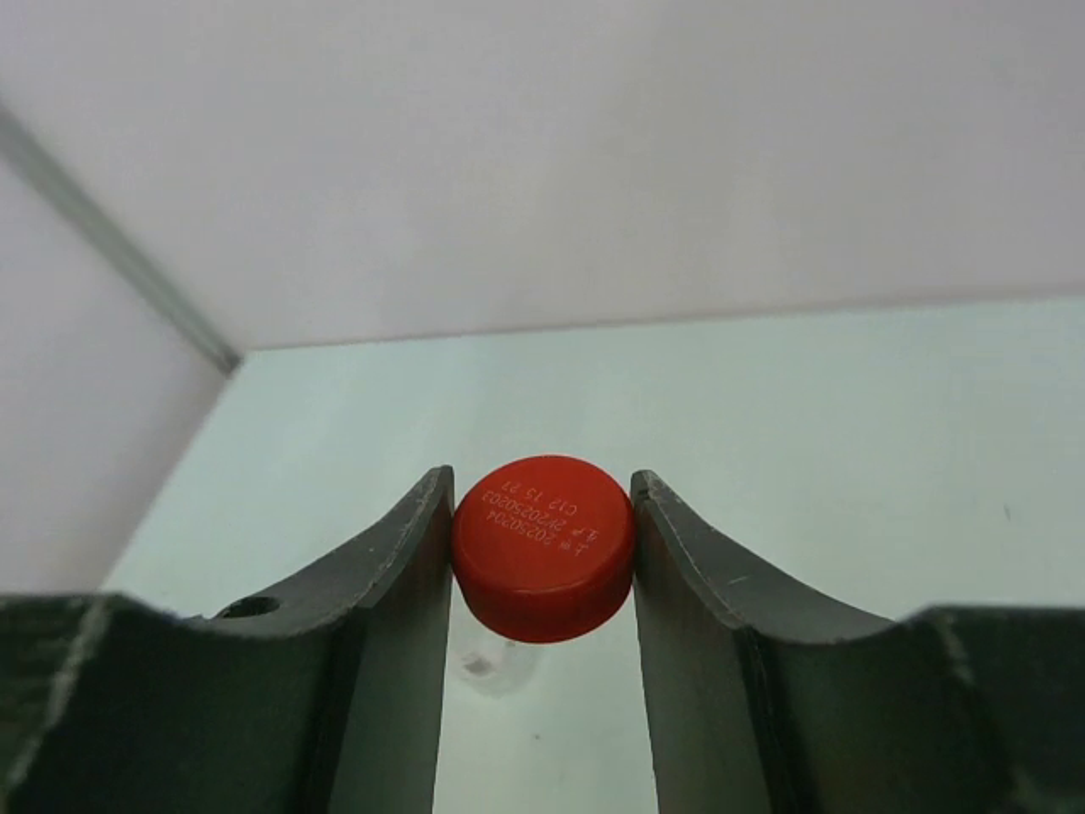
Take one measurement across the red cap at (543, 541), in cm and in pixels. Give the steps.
Physical span ≈ 4.0 cm
Edge pixels: (543, 457), (543, 641)
Span in pixels = 641 − 457 = 184 px
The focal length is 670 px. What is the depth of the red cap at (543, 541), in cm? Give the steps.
Distance = focal length × physical span ÷ span in pixels = 670 × 4.0 ÷ 184 = 14.6 cm
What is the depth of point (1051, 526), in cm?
49.3
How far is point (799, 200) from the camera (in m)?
0.619
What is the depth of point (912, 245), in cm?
63.0
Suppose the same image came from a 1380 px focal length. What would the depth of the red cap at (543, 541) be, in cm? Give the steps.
Distance = focal length × physical span ÷ span in pixels = 1380 × 4.0 ÷ 184 = 30.0 cm
